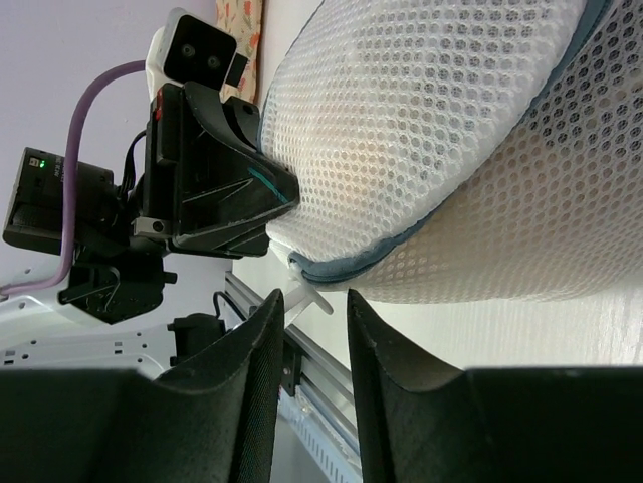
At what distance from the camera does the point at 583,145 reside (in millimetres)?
117

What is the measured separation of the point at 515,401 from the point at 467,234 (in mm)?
98

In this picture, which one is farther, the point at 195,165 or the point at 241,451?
the point at 195,165

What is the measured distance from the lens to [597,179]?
0.121m

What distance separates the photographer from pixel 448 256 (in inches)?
5.05

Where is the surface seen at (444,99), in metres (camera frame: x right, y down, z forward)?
(0.034, -0.039, 0.107)

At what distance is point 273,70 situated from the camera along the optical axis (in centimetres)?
59.7

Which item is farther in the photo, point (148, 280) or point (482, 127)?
point (148, 280)

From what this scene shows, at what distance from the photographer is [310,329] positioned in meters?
0.487

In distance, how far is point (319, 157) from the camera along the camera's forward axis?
0.148 meters

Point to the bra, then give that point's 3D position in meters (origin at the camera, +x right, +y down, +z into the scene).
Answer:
(403, 131), at (0.025, -0.033, 0.117)

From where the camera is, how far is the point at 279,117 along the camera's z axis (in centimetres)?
17.9

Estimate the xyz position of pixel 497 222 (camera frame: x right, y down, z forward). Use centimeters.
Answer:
(5.5, -0.6, 12.2)

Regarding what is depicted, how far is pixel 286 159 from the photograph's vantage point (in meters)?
0.177

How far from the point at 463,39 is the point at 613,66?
0.045 metres

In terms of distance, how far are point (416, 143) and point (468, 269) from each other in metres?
0.047

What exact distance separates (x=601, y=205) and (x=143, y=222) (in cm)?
20.3
